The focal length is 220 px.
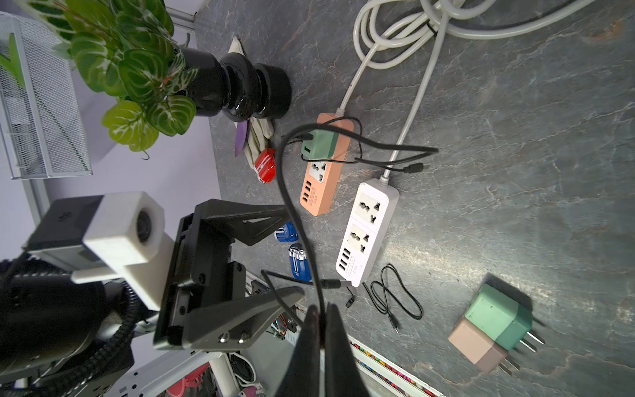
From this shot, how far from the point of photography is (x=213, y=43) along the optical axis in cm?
59.0

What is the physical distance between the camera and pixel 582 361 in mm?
213

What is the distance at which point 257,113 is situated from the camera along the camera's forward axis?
41.1 cm

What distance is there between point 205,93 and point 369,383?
540mm

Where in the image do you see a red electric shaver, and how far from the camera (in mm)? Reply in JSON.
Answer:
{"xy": [267, 165], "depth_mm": 463}

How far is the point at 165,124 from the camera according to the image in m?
0.24

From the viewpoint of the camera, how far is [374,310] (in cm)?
37.3

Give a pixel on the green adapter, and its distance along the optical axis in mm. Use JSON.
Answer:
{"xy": [319, 144], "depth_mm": 302}

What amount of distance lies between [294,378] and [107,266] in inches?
5.25

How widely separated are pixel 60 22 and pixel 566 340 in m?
0.54

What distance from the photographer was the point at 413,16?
9.77 inches

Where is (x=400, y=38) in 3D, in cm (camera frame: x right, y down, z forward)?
(9.5, -16.7, 25.9)

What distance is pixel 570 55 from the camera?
0.18 m

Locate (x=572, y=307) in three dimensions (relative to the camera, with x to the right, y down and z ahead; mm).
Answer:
(241, 102, 211)

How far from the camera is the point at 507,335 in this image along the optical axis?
228 mm

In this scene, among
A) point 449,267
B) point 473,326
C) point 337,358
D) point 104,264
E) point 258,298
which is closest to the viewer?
point 337,358

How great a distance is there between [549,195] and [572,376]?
0.560ft

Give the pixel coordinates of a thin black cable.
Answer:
[285,193]

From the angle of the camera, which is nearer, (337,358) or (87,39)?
(337,358)

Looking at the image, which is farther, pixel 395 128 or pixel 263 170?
pixel 263 170
